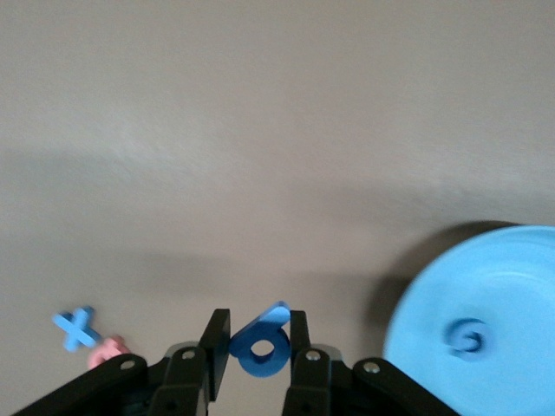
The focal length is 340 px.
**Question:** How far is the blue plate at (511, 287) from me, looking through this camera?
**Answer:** 25.4 centimeters

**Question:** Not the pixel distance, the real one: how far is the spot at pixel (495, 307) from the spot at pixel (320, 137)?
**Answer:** 18.8 centimeters

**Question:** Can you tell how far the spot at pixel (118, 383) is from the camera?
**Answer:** 10.0 centimeters

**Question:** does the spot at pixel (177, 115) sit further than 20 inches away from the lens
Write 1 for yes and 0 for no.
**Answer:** 0

